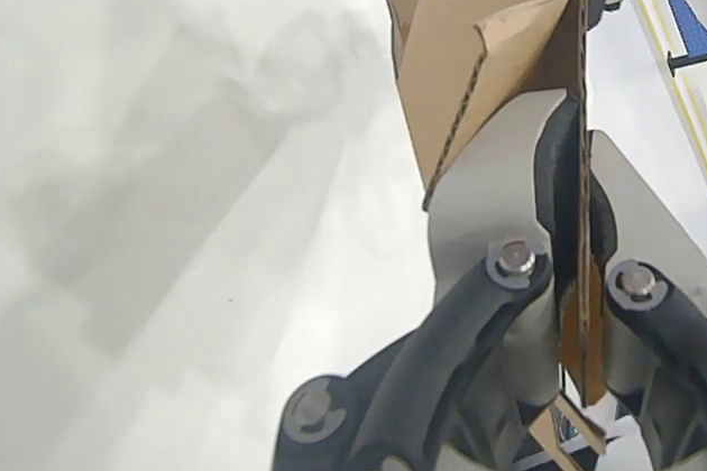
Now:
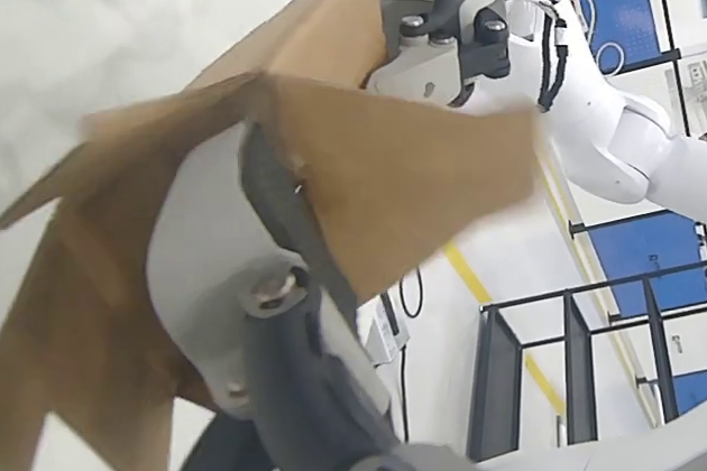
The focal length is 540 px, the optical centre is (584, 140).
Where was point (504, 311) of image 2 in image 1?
hidden
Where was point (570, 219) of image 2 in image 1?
out of view
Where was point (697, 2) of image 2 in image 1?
out of view
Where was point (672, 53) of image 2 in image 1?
out of view
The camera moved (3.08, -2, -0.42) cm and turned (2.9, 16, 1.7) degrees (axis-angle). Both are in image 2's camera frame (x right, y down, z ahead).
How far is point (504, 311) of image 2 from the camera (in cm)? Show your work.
Match in image 1: hidden, so can't triangulate
Depth by eye ≈ 243.0 cm
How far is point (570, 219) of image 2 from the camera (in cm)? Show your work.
Match in image 1: out of view, so can't triangulate
Depth by eye ≈ 421.2 cm
